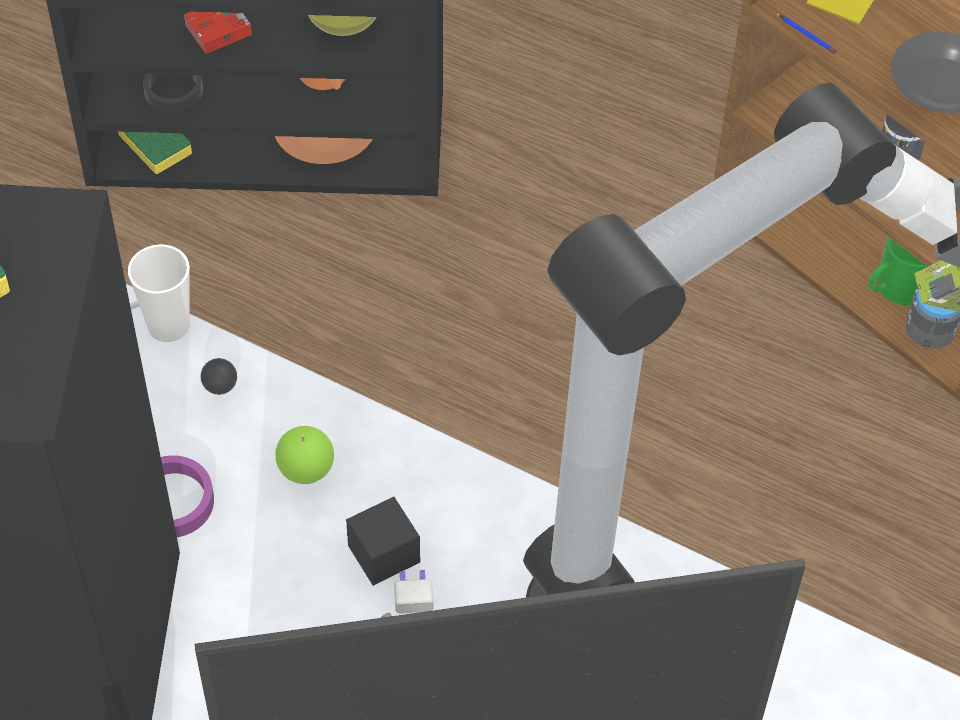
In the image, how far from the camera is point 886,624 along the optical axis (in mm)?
3160

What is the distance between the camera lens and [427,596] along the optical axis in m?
2.37

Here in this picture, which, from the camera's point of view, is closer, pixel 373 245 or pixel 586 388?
pixel 586 388

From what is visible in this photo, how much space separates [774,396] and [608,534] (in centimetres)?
124.3

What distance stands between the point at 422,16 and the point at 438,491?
3.375 ft

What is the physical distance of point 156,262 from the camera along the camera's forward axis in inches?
100.19

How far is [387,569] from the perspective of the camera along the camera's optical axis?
94.06 inches

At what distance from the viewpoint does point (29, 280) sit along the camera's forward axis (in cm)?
184.0

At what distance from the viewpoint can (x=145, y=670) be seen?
7.371ft

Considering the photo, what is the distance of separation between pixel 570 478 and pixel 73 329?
0.54 meters

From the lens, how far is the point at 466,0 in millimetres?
3861

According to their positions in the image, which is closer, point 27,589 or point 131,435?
point 27,589

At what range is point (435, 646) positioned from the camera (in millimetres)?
1947

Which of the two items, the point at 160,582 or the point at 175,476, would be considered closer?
the point at 160,582

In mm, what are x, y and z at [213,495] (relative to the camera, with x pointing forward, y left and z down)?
(2455, 302, 154)

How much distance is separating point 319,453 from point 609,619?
576 millimetres

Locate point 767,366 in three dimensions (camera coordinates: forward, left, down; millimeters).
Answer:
(3418, -454, 10)

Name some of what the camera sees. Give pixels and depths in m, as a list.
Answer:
- cup (162, 290): 2.583 m
- box (383, 540): 2.366 m
